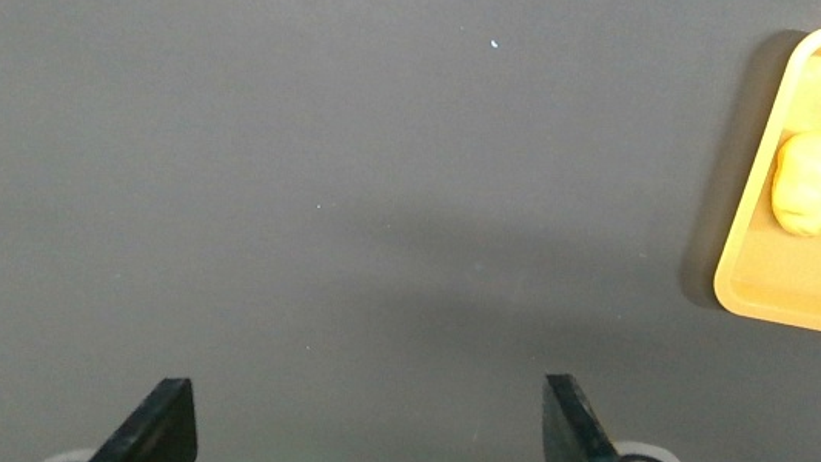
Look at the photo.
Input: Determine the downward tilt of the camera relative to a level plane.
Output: About 72 deg.
